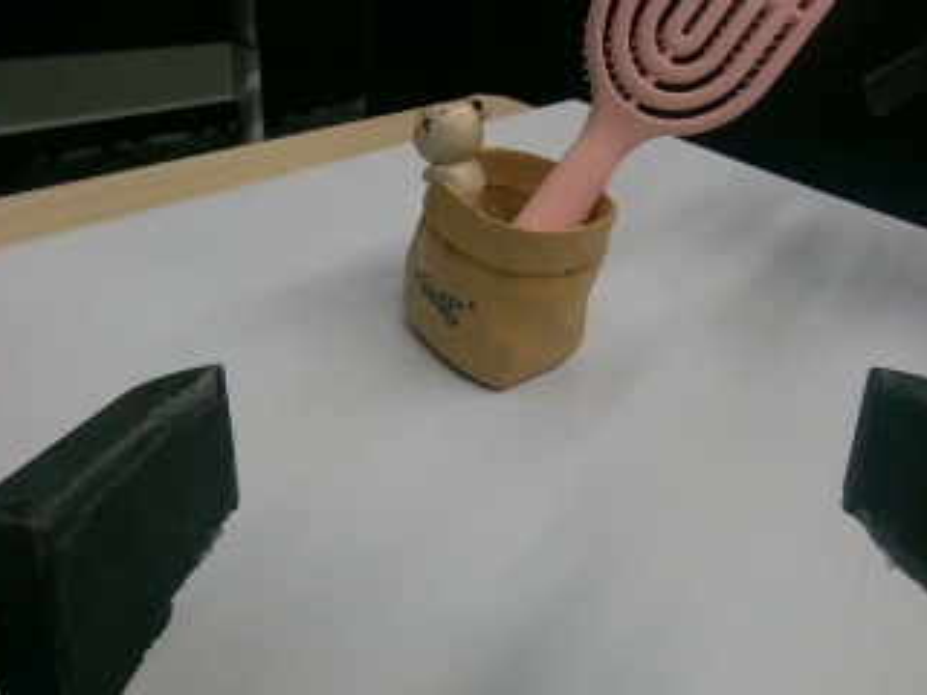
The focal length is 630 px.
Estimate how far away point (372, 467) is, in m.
0.227
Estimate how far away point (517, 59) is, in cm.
125.6
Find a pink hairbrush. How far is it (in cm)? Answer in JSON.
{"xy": [685, 47], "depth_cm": 22.8}
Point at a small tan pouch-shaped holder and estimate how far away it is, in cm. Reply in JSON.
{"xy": [499, 282], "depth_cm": 23.8}
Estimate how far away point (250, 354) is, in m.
0.264
